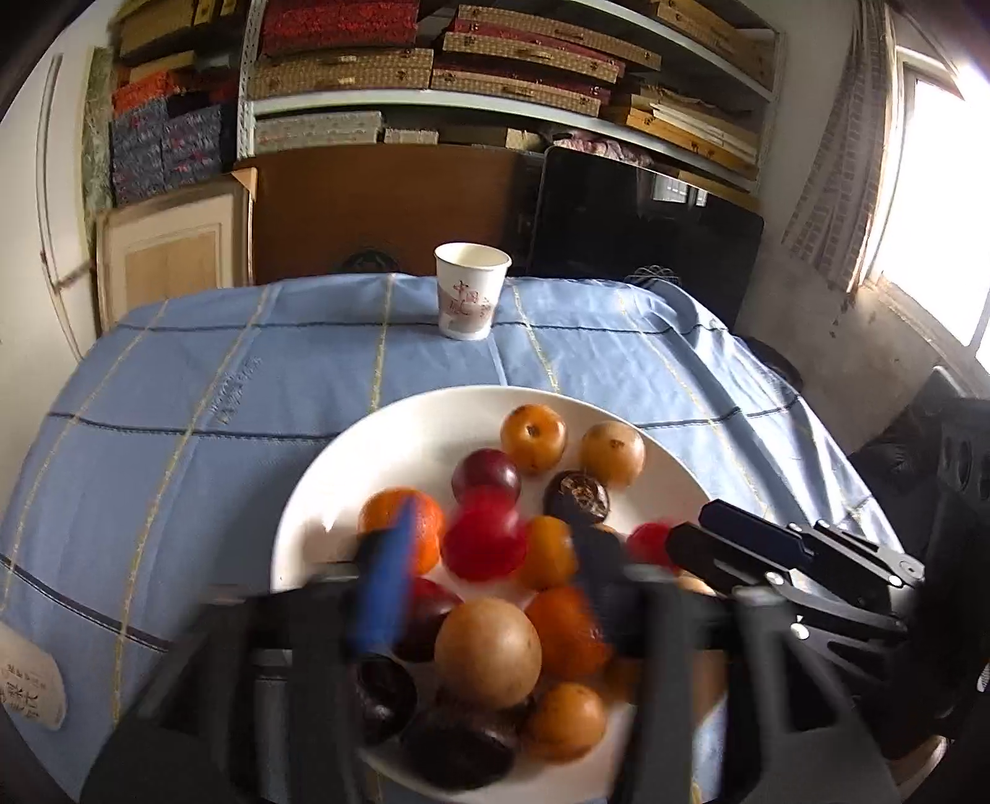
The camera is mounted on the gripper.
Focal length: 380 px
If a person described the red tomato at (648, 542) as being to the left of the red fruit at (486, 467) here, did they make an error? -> Yes.
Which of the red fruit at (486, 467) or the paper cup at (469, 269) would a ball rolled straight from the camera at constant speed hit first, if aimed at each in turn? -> The red fruit.
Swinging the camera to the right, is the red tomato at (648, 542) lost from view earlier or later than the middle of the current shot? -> Later.
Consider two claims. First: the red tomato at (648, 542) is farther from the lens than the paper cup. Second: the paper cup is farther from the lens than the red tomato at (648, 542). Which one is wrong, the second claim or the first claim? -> The first claim.
